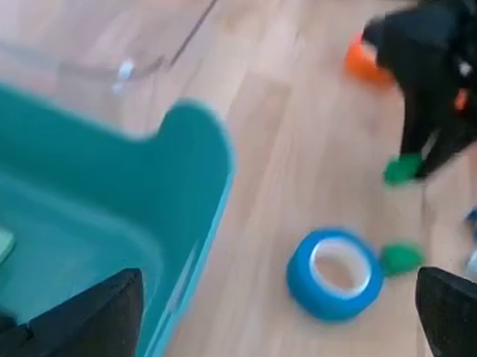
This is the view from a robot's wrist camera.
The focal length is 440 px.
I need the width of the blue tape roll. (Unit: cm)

About 5.8 cm

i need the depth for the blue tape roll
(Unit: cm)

About 27.8 cm

